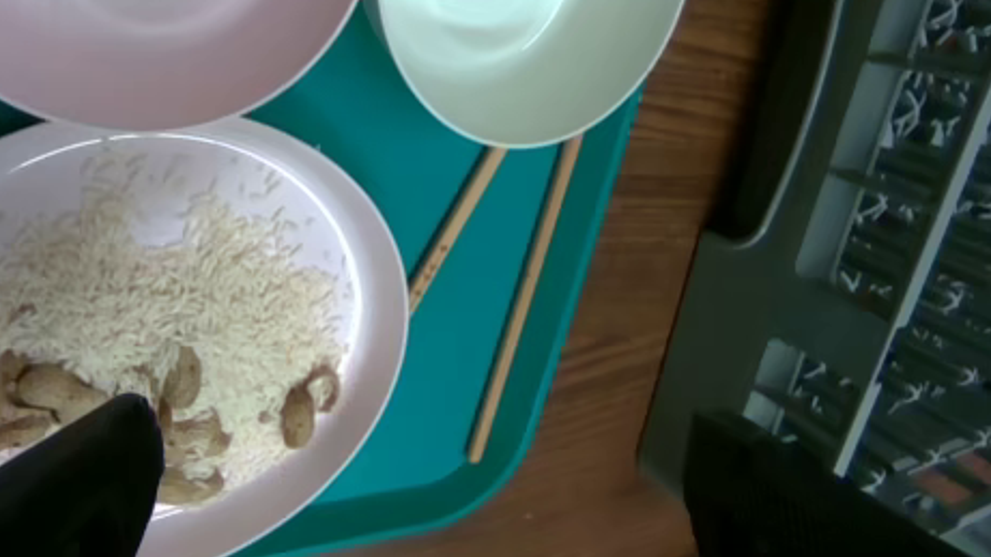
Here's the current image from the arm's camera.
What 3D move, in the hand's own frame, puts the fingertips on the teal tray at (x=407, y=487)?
9 mm to the left, 209 mm down, 168 mm forward
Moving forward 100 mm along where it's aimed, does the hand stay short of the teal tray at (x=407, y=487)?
Yep
